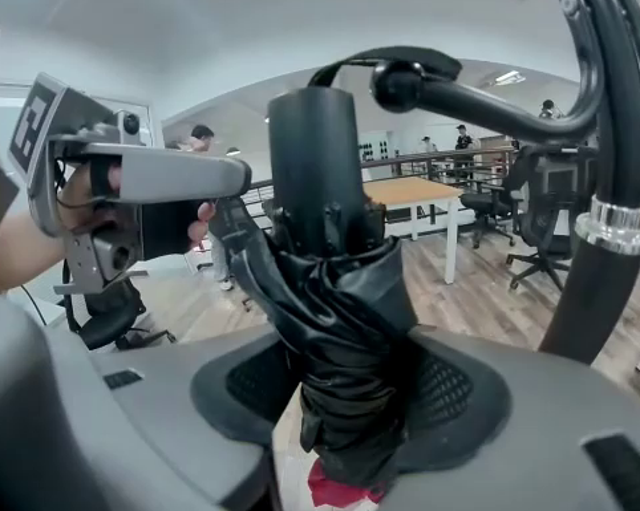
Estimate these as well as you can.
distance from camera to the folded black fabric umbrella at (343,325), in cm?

7.6 cm

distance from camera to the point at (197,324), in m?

1.734 m

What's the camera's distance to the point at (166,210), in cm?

13.6 cm

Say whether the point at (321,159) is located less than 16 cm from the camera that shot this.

Yes

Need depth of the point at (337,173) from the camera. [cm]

7.2 cm

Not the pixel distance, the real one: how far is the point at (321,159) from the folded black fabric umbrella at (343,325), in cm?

6.3 cm

